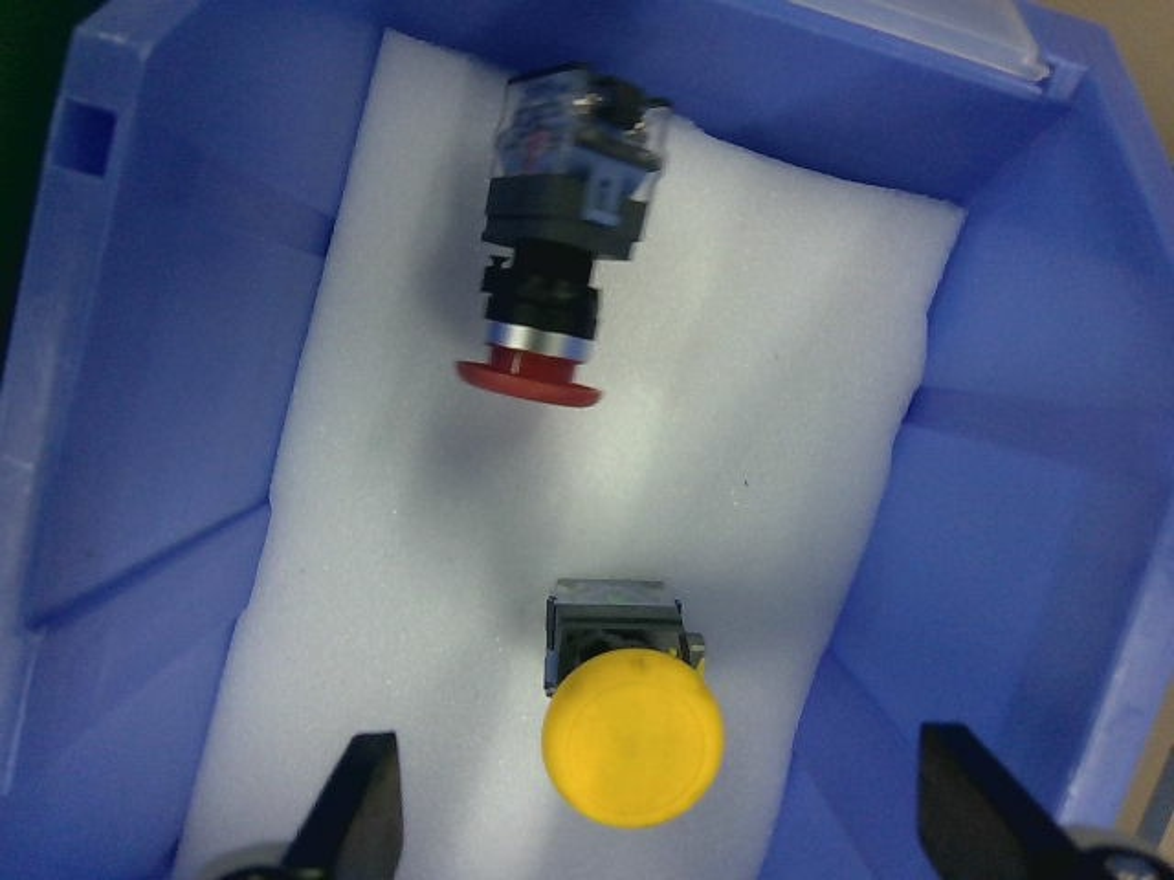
Query: How wide must the gripper open to fit around the yellow button? Answer in cm. Number only.
Result: 3.8
